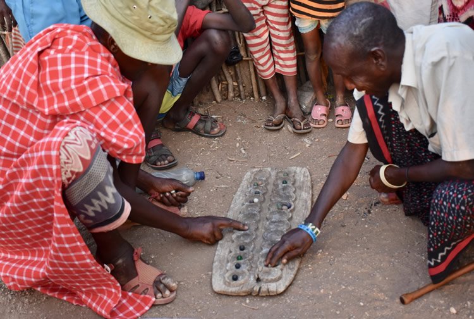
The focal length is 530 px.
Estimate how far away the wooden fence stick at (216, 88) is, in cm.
344.9
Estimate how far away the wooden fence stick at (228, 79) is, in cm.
345.3
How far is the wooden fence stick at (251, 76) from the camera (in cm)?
342.2
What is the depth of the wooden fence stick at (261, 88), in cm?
345.9
